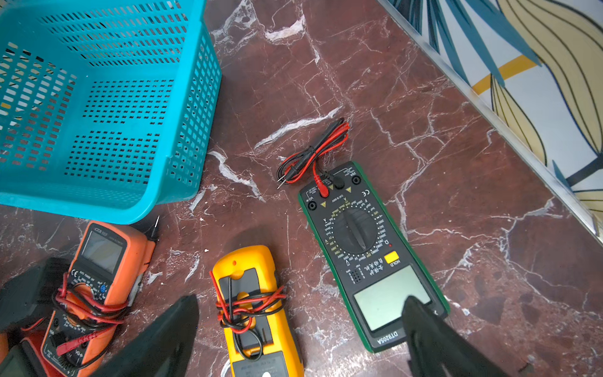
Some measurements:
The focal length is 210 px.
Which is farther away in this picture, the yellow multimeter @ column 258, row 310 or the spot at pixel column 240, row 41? the spot at pixel column 240, row 41
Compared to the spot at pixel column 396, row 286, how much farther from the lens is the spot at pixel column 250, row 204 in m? around 0.077 m
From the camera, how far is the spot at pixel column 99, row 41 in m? around 0.325 m
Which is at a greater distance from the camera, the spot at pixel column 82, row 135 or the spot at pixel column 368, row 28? the spot at pixel column 82, row 135
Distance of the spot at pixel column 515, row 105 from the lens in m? around 0.262 m
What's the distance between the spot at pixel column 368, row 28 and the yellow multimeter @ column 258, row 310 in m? around 0.365 m
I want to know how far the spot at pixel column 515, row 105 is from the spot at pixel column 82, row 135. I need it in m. around 0.647 m
